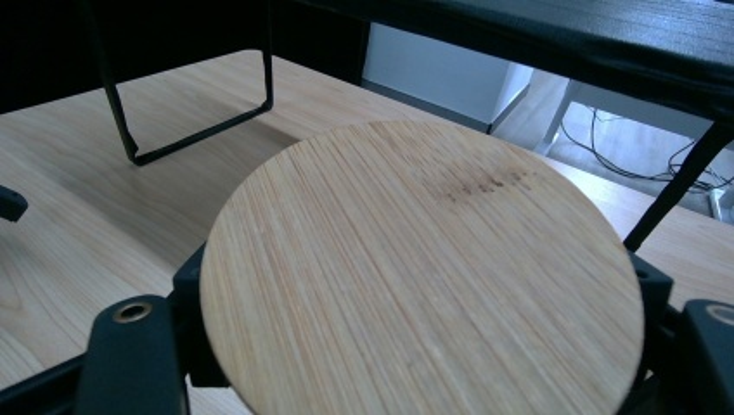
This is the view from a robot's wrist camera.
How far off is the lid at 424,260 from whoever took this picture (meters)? 0.070 meters or so.
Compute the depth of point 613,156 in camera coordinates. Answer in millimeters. I'd say 1866 millimeters.
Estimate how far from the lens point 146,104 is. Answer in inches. Depth: 19.5 inches.
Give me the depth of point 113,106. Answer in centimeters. Its depth is about 34.7 centimeters.
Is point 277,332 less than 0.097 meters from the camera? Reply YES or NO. YES
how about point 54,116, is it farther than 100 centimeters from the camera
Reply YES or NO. NO
